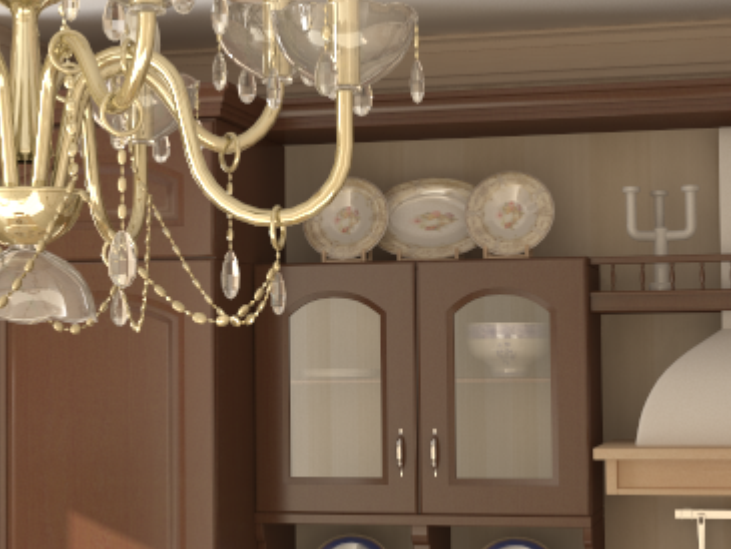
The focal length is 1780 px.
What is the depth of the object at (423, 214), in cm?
438.7
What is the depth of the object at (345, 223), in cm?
438.2
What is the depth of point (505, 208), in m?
4.249
